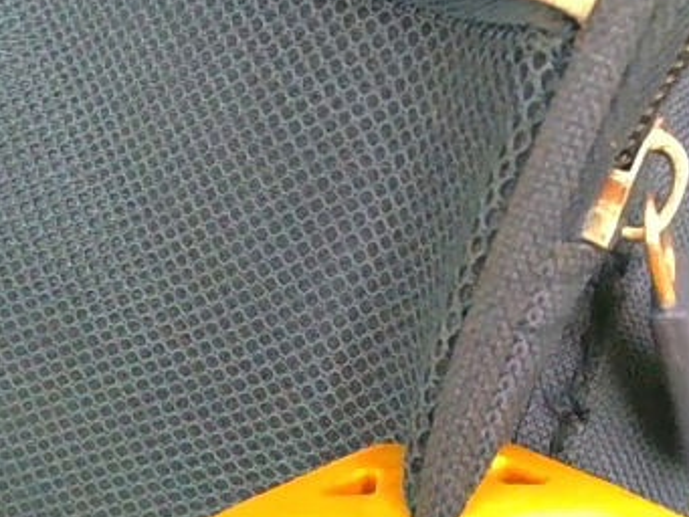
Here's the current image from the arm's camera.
> Find the real distance, not the image one, between the point at <334, 229> and the point at <502, 400>.
roughly 0.037 m
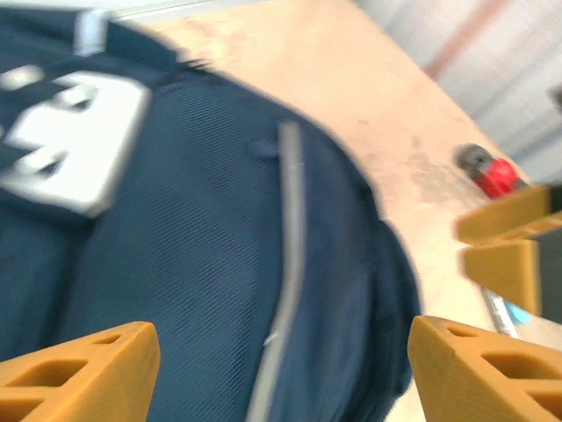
> Find the real distance, not the image one, between the point at <339, 325> and the point at <61, 355>.
roughly 0.182 m
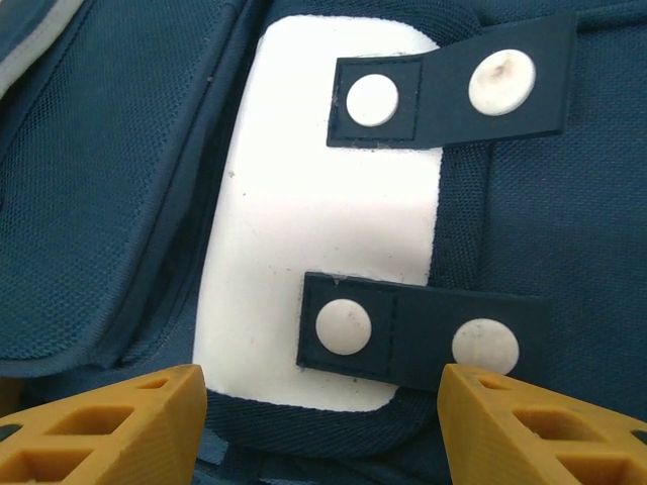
> Find the real distance, not the image one, between the point at <219, 369> and the point at <450, 104>.
roughly 0.090 m
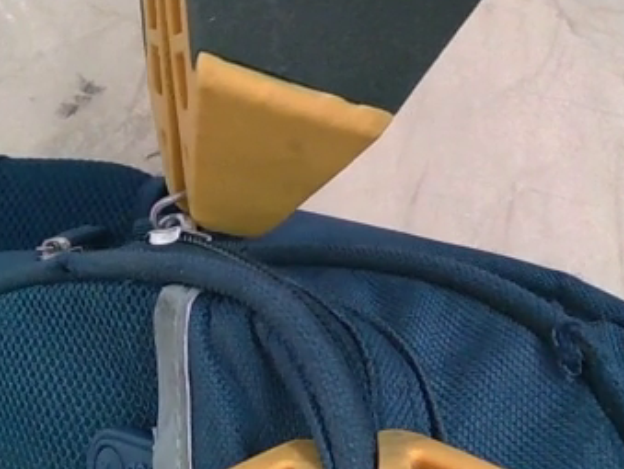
> Find the real distance, not the image one, between the point at <621, 127> and the point at <503, 46>.
roughly 0.081 m
